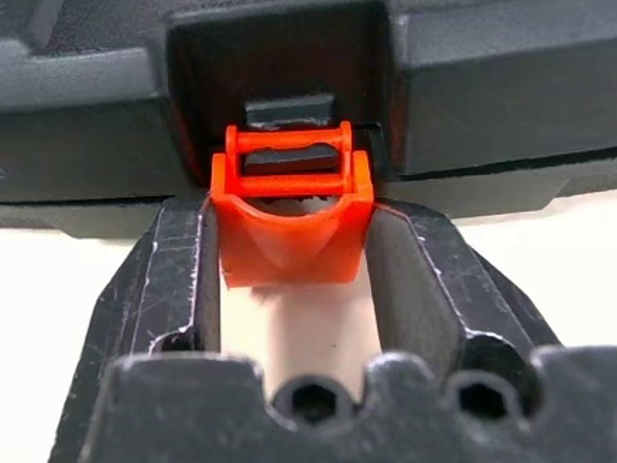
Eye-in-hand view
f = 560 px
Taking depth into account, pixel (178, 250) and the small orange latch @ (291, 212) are 3.1 centimeters apart.
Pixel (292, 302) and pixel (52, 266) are 6.3 centimeters apart.
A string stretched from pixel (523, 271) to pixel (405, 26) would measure 6.5 centimeters.
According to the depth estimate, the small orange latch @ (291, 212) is 10.5 centimeters from the camera.
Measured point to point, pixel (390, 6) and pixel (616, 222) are 7.7 centimeters apart.
